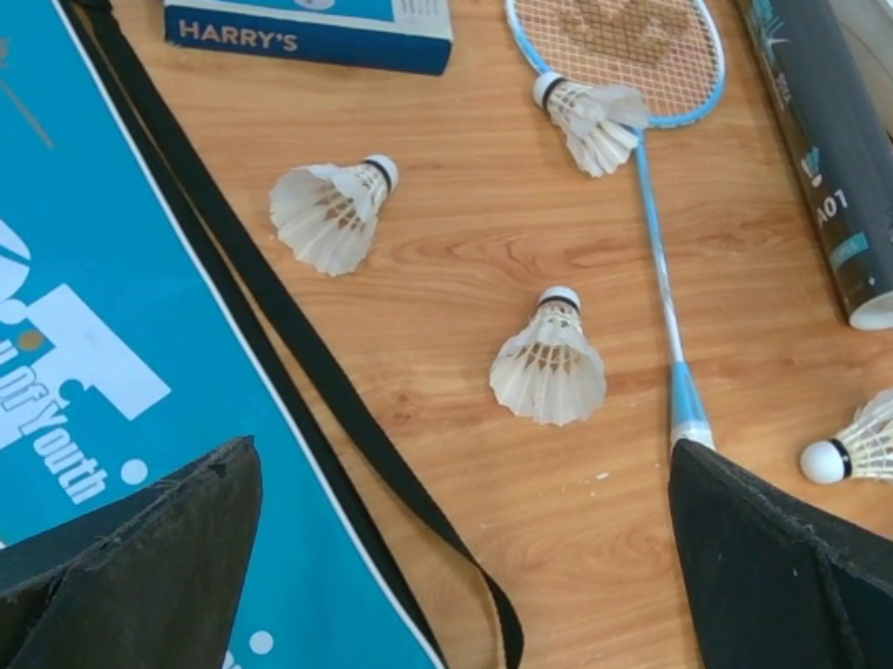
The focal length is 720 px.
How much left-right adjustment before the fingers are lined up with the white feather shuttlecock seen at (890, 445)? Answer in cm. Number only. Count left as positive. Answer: -25.9
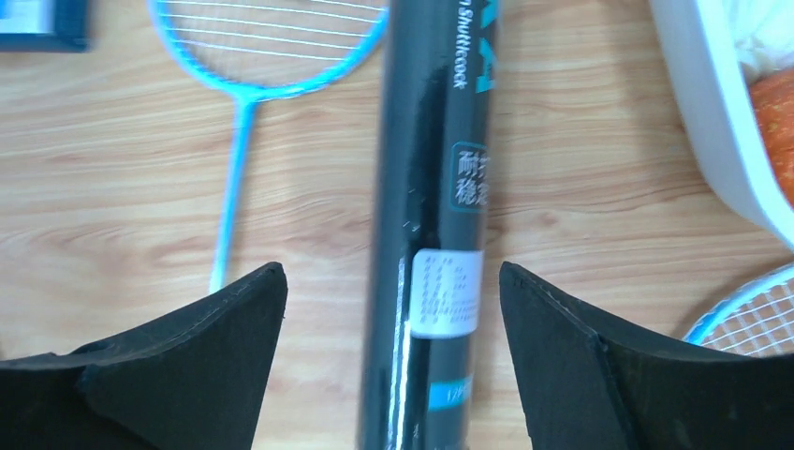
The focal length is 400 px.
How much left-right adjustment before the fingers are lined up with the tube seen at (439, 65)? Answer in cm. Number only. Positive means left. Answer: -2.9
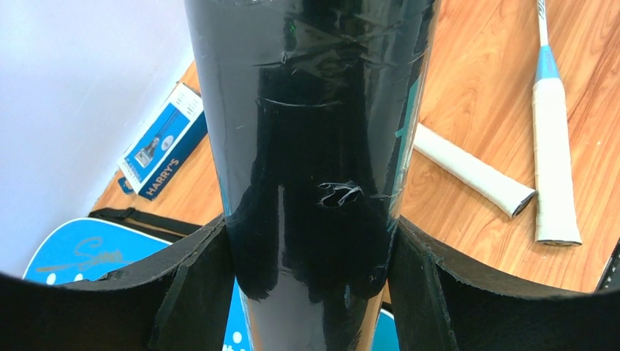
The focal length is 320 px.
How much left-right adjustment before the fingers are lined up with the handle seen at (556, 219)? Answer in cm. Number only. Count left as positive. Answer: -20.2
